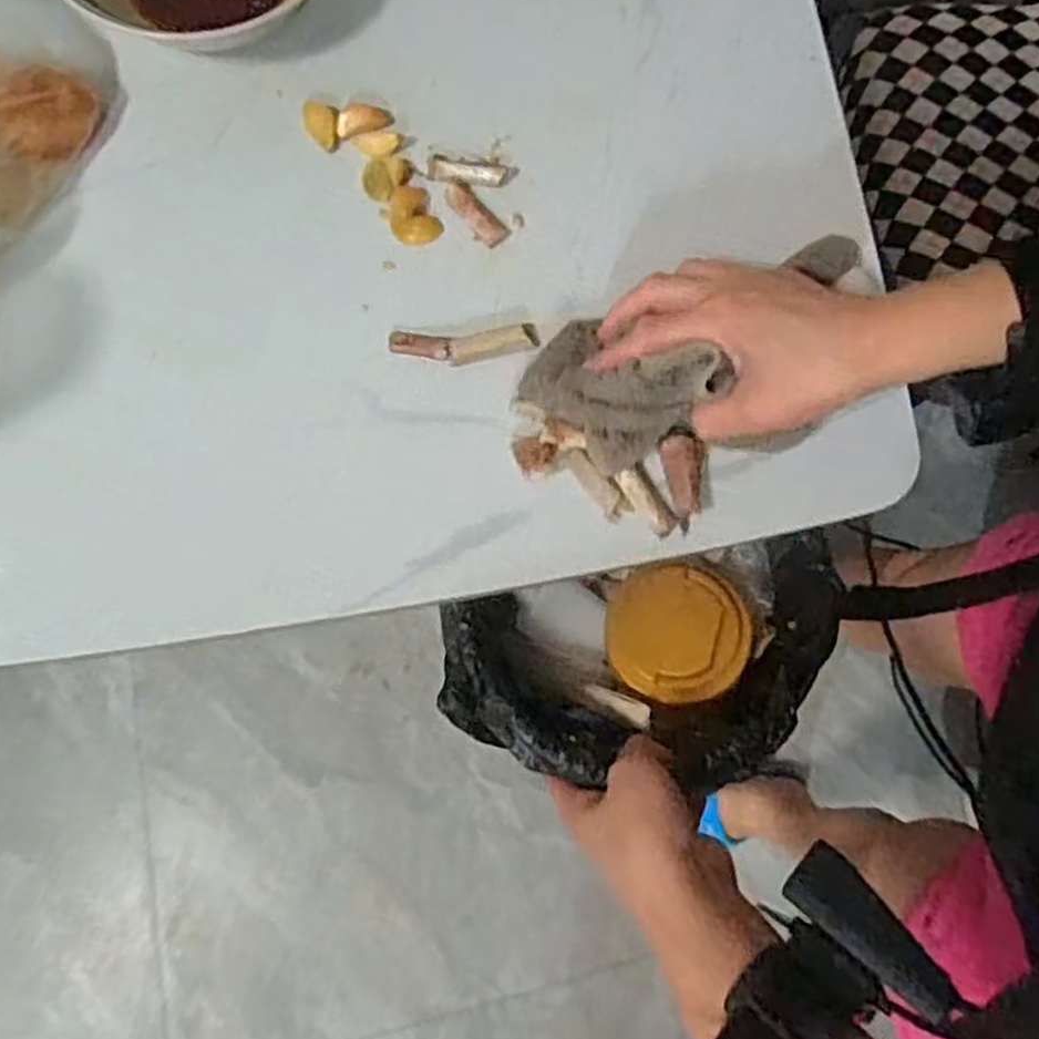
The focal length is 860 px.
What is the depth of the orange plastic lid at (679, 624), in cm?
51.9
